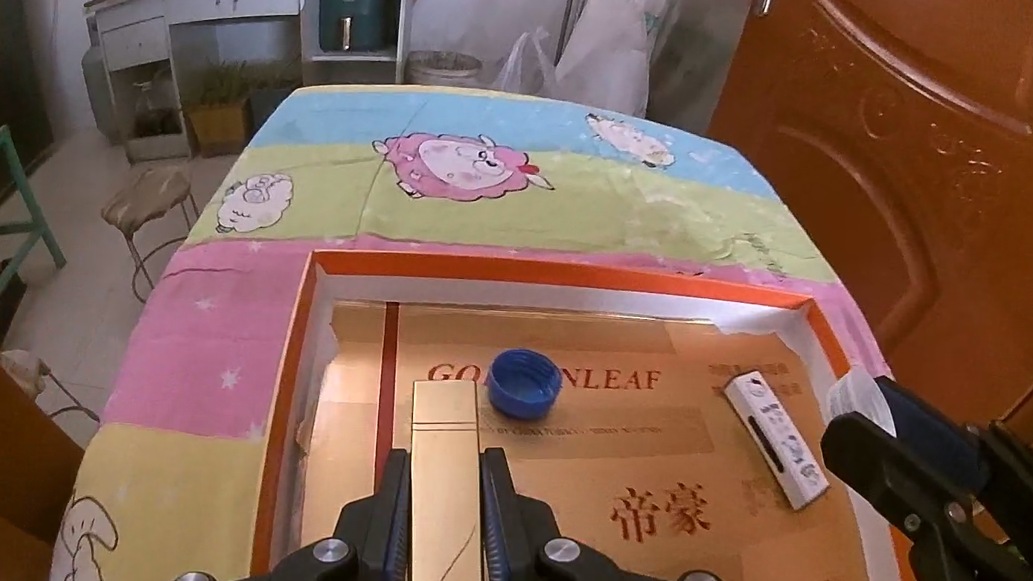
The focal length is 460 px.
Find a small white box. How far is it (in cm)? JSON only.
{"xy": [760, 410], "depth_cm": 18.9}
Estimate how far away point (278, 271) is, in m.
0.234
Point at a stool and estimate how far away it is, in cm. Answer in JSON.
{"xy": [152, 192], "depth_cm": 90.4}
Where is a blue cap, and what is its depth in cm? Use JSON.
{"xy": [525, 380], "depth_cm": 19.1}
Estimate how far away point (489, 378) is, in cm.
18.6
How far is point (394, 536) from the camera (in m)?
0.088
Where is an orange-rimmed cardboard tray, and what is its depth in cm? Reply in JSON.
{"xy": [644, 463], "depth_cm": 17.9}
